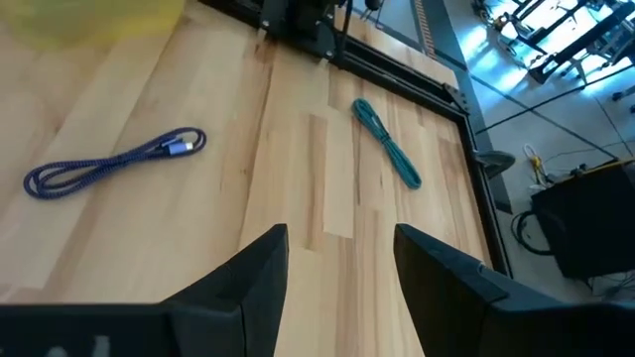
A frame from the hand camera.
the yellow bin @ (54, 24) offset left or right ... left: 26 cm
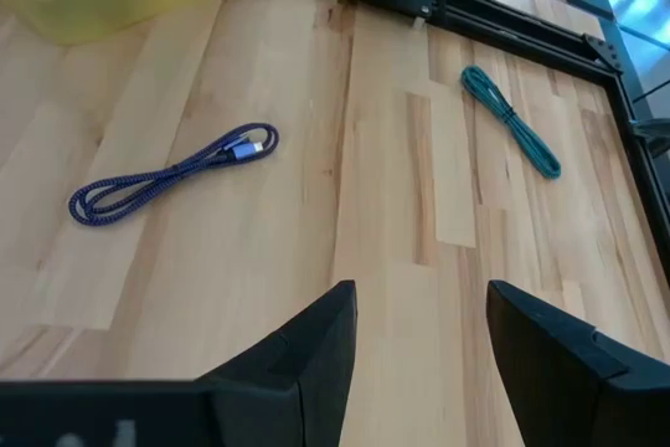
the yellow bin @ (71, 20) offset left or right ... left: 27 cm
